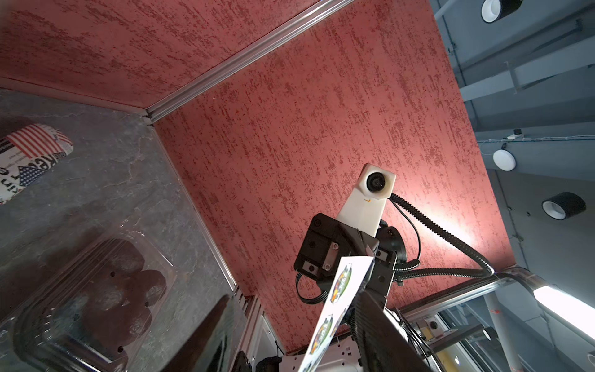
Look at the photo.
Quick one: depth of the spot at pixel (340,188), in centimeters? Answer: Depth: 74.2 cm.
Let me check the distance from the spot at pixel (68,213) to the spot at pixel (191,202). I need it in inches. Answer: Around 14.1 in.
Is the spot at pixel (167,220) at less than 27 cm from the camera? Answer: No.
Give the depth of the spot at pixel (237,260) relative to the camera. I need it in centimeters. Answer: Depth: 81.1 cm.
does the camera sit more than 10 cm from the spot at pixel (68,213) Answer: Yes.
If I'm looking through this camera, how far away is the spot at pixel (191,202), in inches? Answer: The spot at pixel (191,202) sits about 28.3 in away.
